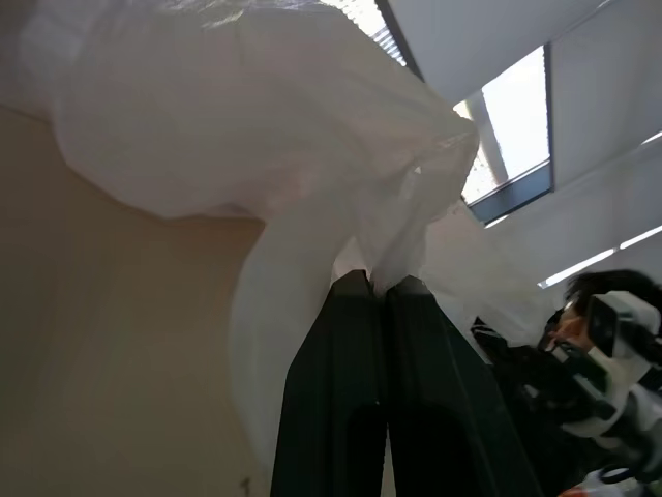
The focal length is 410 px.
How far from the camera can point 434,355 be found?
0.213ft

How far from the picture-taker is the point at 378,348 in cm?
6.8

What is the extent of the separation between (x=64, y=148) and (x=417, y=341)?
0.226 metres

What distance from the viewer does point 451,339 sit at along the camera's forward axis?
2.71 inches

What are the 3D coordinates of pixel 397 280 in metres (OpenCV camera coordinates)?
(0.013, 0.006, 0.085)

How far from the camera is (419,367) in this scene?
2.49 inches

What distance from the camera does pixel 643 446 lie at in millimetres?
328

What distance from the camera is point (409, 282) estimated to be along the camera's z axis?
8.4 centimetres

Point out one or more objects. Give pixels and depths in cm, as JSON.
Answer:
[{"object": "plastic bag", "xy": [399, 234], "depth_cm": 8.9}]

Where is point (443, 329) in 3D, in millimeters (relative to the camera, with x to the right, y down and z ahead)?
(18, 14, 70)

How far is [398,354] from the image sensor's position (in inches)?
2.65

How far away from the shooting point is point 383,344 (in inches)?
2.82

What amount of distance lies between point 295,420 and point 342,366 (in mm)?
11
